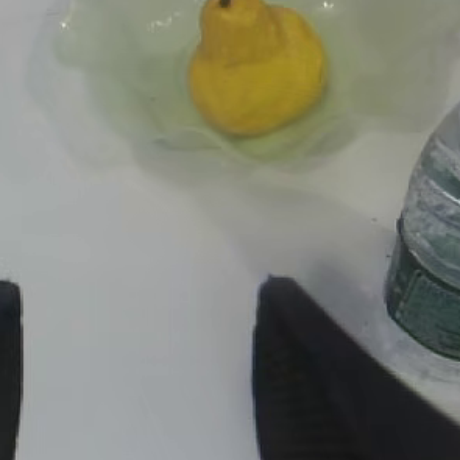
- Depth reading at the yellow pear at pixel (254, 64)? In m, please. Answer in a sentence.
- The depth is 0.390 meters.
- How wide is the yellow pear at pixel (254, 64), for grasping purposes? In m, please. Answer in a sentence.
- I'd say 0.071 meters.
